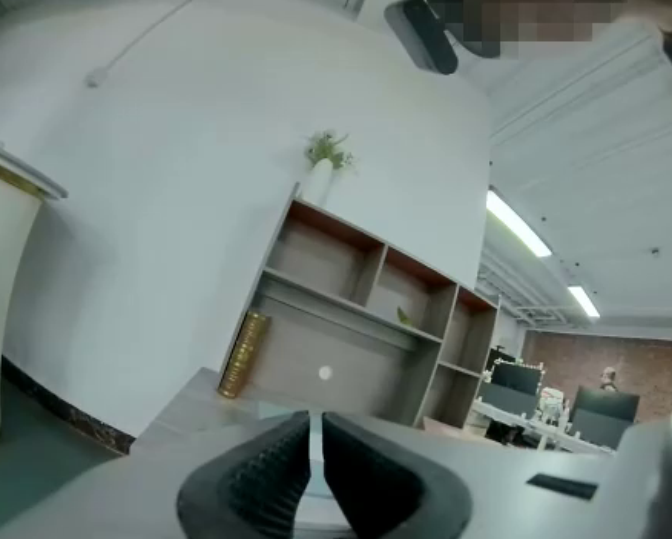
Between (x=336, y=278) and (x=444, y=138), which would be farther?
(x=444, y=138)

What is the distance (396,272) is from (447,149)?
731mm

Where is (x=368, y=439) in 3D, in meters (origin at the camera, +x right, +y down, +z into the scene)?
(0.013, 0.061, 0.071)

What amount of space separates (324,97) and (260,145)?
384 millimetres

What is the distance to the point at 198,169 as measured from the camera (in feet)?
2.234

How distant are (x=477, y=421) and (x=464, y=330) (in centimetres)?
252.5

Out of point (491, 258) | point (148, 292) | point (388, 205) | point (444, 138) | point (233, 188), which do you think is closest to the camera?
point (148, 292)

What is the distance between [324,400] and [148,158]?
1.038 m

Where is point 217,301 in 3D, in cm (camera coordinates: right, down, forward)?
(-36.0, 9.3, 64.0)

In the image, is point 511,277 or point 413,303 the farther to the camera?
point 511,277

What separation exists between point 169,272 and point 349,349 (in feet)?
2.066

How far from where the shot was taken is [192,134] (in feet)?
2.265

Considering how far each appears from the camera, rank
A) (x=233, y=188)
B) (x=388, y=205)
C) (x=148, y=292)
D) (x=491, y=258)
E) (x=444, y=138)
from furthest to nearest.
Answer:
(x=491, y=258) → (x=444, y=138) → (x=388, y=205) → (x=233, y=188) → (x=148, y=292)

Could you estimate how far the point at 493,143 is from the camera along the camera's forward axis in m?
1.767

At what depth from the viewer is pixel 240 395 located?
505 mm

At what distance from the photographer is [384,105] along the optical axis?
983 millimetres

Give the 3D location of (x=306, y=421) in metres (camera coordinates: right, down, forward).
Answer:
(-0.013, 0.069, 0.091)

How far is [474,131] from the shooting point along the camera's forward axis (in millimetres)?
1191

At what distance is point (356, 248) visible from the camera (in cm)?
80.0

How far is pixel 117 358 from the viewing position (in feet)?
1.647

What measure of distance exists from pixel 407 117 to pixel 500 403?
2.813m

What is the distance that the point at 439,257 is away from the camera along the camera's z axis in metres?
0.933

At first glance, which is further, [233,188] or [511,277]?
[511,277]
